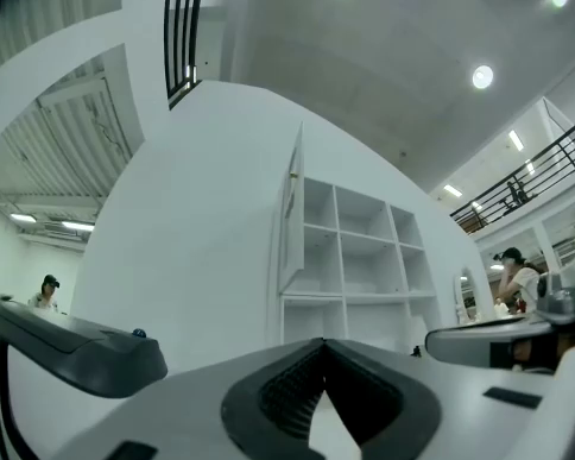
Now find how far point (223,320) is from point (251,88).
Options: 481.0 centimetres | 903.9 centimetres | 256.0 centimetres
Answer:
256.0 centimetres
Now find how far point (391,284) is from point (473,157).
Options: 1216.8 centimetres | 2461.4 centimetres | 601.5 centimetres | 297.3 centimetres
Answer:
601.5 centimetres
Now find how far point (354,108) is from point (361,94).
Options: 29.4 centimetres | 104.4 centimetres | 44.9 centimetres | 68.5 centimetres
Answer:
44.9 centimetres
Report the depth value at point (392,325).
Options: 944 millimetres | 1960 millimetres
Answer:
944 millimetres
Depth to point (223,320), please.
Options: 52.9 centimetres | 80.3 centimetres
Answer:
80.3 centimetres
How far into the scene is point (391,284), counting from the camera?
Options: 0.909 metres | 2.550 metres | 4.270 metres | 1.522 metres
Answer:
0.909 metres
